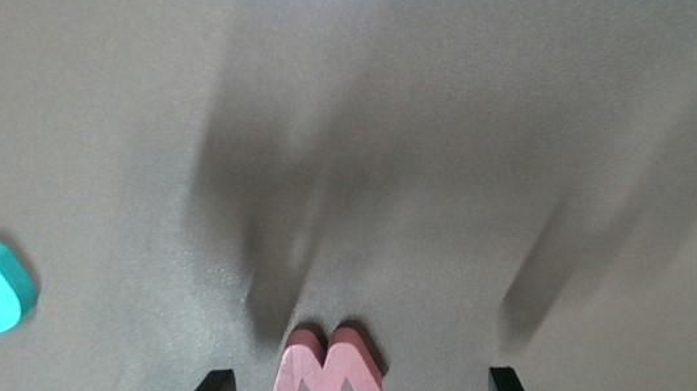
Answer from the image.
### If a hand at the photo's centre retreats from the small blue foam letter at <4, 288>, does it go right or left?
Right

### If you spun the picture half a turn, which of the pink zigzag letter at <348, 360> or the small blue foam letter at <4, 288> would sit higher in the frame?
The pink zigzag letter

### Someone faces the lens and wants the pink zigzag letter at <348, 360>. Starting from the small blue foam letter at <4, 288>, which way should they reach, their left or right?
Left

